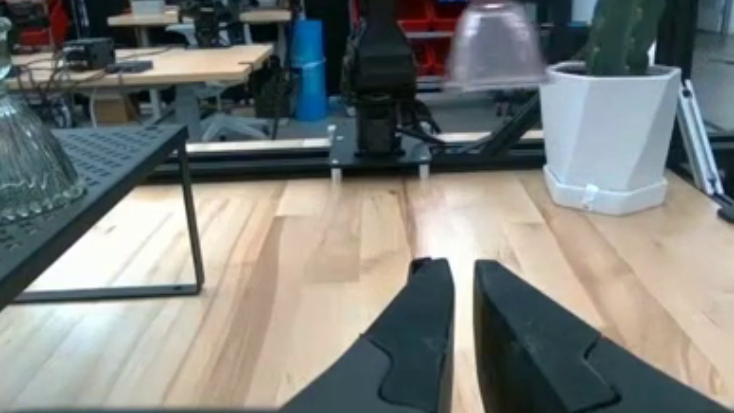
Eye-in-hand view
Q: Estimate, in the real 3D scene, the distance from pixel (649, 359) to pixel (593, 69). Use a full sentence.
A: The straight-line distance between pixel (649, 359) and pixel (593, 69) is 0.323 meters.
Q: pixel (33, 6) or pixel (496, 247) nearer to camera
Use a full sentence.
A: Out of pixel (33, 6) and pixel (496, 247), closest to the camera is pixel (496, 247).
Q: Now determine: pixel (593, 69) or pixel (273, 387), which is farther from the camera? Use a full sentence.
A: Depth comparison of pixel (593, 69) and pixel (273, 387): the farther is pixel (593, 69).
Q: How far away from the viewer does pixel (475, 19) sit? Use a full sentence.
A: The image puts pixel (475, 19) at a depth of 0.363 meters.
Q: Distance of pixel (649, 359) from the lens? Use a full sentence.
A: The image puts pixel (649, 359) at a depth of 0.393 meters.
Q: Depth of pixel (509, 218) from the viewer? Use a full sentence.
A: From where the picture was taken, pixel (509, 218) is about 0.622 meters away.
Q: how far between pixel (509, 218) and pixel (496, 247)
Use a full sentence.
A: The 3D distance between pixel (509, 218) and pixel (496, 247) comes to 0.071 meters.
